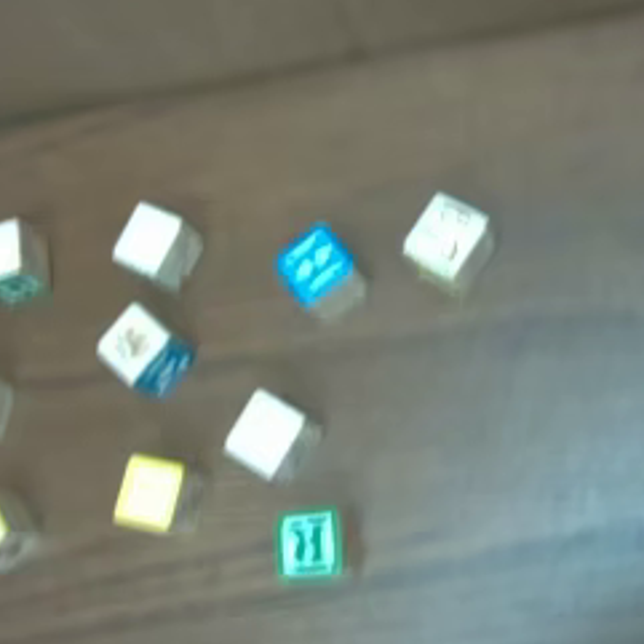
From the camera's spot, on which side of the picture cube at 156,252 should I tell someone to look for the teal-and-white cube at 311,530, right or left?
Options: right | left
right
Would shifting the picture cube at 156,252 to the right, in the camera's view, reduce its clearance from the teal-and-white cube at 311,530?
Options: yes | no
yes
